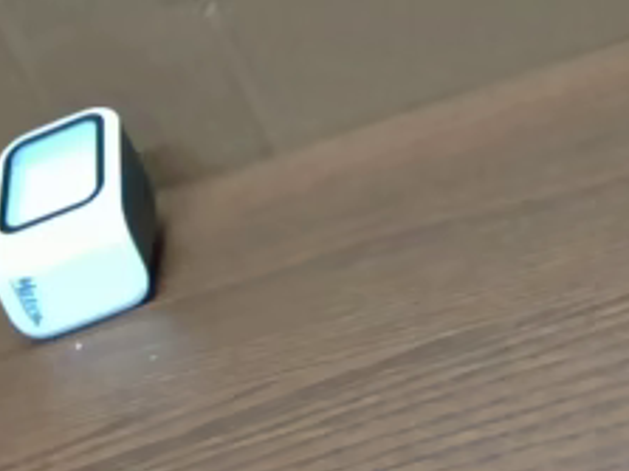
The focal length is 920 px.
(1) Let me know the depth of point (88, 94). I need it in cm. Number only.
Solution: 65.5
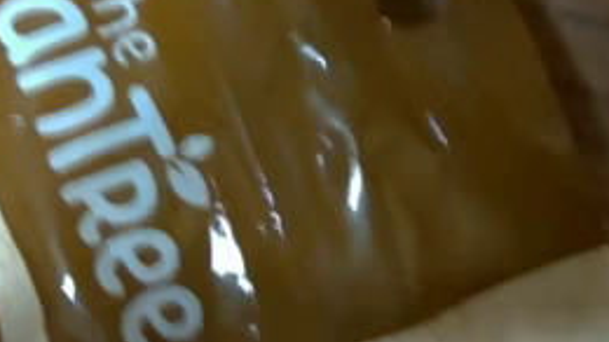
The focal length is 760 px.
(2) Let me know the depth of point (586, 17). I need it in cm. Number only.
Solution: 9.6
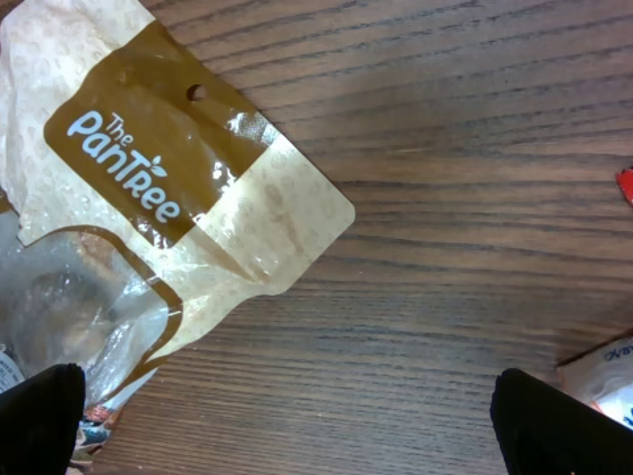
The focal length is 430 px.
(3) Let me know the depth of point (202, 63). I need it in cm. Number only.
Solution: 16.7
